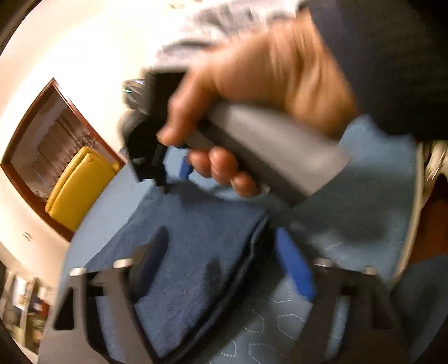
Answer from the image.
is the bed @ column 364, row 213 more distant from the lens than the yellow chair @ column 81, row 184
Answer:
No
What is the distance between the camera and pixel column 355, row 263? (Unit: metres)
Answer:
Maybe 0.107 m.
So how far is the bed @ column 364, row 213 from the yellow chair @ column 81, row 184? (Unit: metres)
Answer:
Approximately 1.912 m.
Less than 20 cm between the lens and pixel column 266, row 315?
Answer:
Yes
